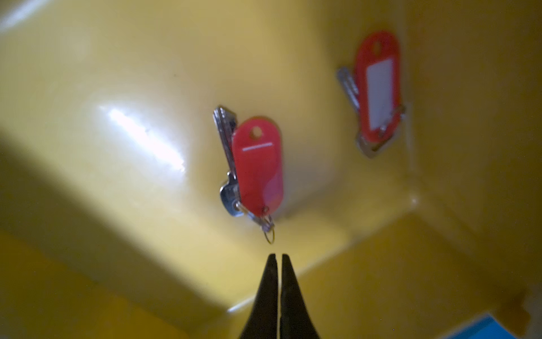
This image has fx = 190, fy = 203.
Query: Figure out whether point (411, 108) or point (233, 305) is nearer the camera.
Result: Point (411, 108).
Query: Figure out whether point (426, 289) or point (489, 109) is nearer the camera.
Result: Point (489, 109).
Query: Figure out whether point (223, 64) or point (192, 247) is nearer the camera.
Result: Point (223, 64).
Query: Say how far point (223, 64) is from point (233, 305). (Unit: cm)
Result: 14.5 cm.
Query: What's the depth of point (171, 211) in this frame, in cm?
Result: 9.4 cm.
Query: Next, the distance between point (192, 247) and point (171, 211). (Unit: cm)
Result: 2.5 cm.
